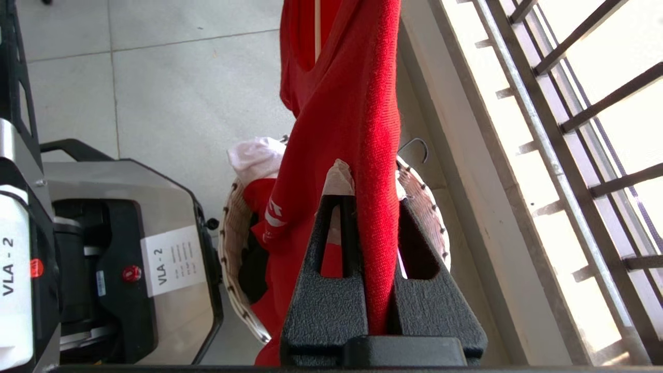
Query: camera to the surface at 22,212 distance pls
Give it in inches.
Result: 15.0 inches
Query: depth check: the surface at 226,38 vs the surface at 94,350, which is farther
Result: the surface at 226,38
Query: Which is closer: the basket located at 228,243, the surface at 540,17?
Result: the basket located at 228,243
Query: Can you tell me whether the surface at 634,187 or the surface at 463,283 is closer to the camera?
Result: the surface at 634,187
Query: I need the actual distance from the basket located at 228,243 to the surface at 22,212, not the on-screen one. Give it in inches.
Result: 9.7 inches
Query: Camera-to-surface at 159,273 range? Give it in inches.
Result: 22.2 inches
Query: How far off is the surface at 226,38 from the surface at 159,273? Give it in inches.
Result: 29.7 inches
